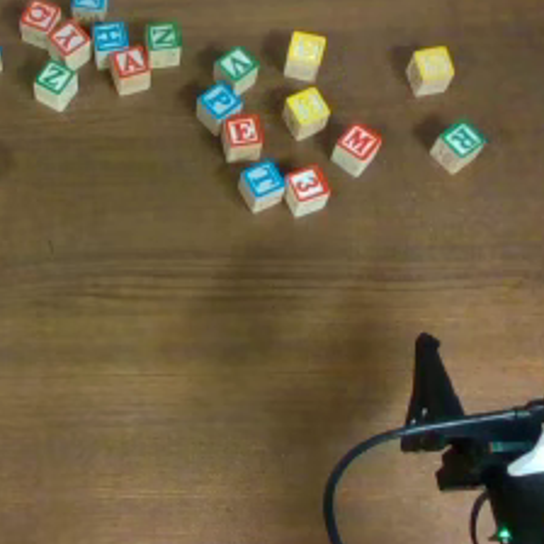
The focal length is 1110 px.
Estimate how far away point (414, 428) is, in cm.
74.6
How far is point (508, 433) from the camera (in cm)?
70.1
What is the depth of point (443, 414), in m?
0.703
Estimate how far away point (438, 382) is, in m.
0.725
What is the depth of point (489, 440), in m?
0.697
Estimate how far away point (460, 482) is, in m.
0.735
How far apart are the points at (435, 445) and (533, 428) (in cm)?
6.1
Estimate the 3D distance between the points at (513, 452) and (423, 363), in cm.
9.0
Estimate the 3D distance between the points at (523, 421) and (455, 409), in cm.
4.4
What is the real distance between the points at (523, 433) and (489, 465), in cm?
2.9
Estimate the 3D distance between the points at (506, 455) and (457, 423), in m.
0.035
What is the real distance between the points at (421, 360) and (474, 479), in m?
0.086
